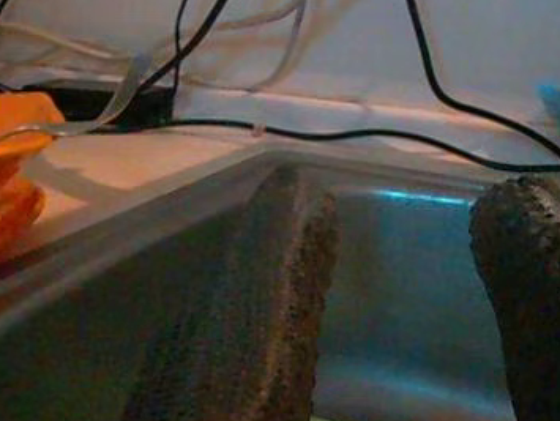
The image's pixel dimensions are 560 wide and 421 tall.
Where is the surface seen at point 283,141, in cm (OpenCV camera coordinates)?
(0.4, -6.3, 57.5)

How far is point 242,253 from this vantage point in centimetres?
7.9

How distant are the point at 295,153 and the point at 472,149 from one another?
0.146 m

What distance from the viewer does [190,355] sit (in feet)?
0.218

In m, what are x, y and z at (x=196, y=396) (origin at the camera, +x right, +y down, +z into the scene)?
(-0.008, 0.017, 0.062)

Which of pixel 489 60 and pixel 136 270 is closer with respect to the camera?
pixel 136 270

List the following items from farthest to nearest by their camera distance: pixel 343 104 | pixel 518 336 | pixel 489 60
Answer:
pixel 343 104 → pixel 489 60 → pixel 518 336

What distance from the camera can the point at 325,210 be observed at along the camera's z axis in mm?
95

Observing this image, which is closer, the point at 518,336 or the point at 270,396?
the point at 270,396

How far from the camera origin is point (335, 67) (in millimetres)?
552

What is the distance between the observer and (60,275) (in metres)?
0.329

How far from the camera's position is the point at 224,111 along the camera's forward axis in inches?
24.00

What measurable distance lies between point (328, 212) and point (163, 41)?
55.7 cm

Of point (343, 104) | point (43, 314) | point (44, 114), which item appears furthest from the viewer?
point (343, 104)

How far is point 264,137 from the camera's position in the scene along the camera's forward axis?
0.581 m

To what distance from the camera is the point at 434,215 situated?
449mm

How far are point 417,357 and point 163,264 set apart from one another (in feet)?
0.689

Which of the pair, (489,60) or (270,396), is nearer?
(270,396)

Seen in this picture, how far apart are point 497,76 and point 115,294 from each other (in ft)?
1.063

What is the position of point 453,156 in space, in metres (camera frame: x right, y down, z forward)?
(0.144, -0.044, 0.514)

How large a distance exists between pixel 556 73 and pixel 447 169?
11.3 cm

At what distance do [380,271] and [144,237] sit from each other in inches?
7.10

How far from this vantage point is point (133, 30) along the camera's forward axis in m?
0.632
